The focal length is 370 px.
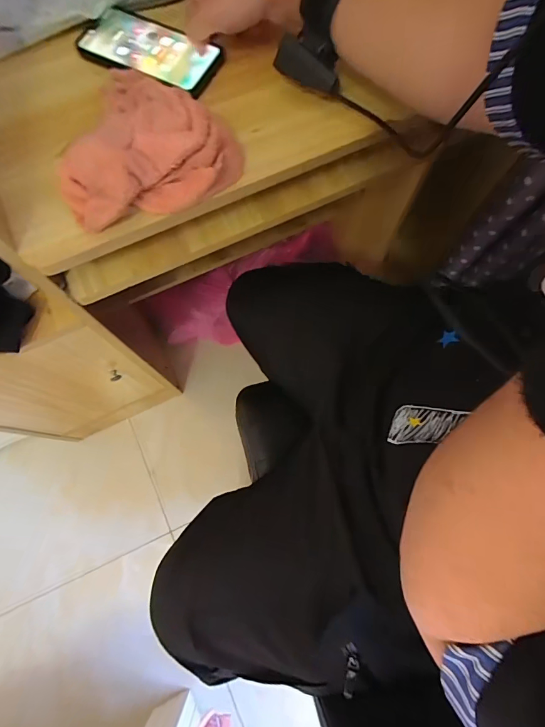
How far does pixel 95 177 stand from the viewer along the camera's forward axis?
0.349m

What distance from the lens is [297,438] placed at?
1.839 ft

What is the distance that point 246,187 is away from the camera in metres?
0.401

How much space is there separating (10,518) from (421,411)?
1129mm

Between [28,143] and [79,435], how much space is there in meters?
0.812

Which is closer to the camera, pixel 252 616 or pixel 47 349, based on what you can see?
pixel 252 616

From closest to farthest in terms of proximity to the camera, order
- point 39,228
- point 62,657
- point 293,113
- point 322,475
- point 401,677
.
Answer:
1. point 401,677
2. point 39,228
3. point 293,113
4. point 322,475
5. point 62,657

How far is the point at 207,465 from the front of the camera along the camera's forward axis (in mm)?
1060

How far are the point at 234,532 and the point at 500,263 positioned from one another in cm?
67.3

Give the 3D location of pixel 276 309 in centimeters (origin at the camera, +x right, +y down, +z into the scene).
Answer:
(0.5, -8.6, 59.2)

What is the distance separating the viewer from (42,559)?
962mm

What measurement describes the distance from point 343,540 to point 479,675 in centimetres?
24.2

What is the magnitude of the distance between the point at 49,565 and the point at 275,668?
847 mm

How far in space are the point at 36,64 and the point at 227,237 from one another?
0.299 metres

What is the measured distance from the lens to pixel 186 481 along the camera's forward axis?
3.382 feet

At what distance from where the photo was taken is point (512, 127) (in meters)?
0.301

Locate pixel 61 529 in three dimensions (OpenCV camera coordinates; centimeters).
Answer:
(-58.6, 46.0, 99.7)

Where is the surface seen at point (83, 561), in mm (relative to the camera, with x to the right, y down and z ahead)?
(-505, 526, 957)

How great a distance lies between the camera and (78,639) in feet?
2.987

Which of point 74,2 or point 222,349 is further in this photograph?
point 222,349

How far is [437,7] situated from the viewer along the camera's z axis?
0.380 metres

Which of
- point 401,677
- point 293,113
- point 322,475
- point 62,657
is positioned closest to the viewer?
point 401,677
